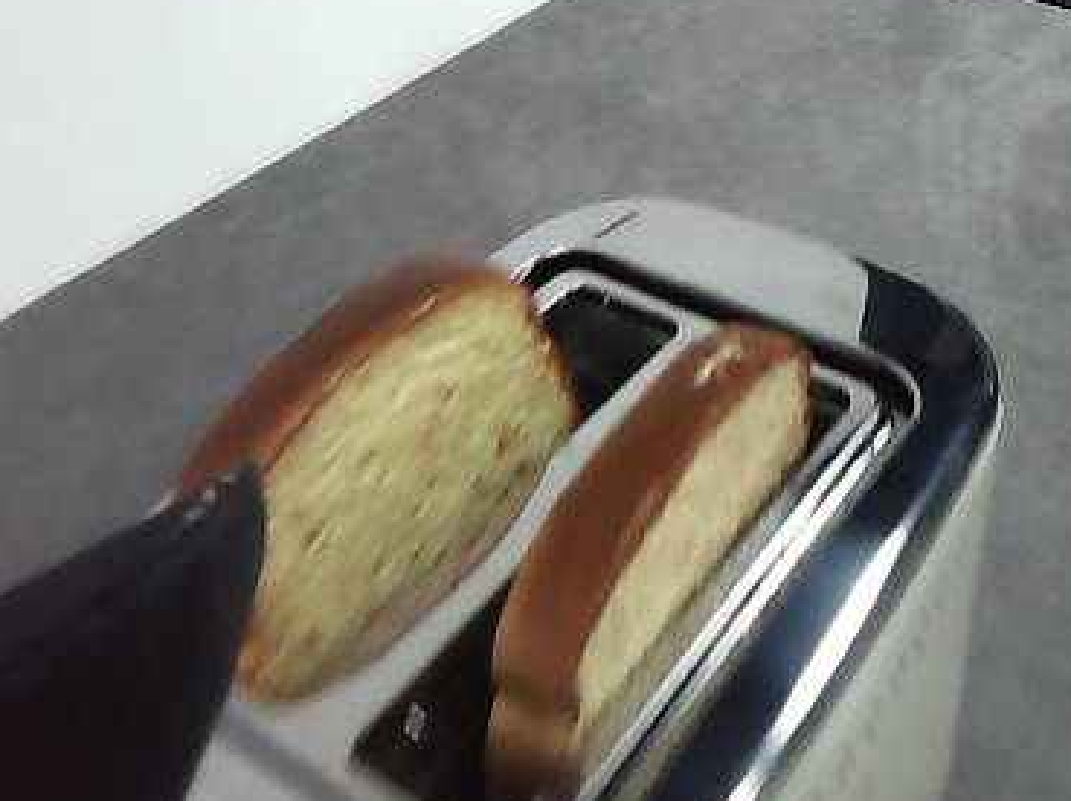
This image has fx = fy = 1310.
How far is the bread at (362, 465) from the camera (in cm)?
29.5
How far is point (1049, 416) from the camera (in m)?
0.59
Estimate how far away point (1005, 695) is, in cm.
47.3
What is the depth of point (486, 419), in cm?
32.5
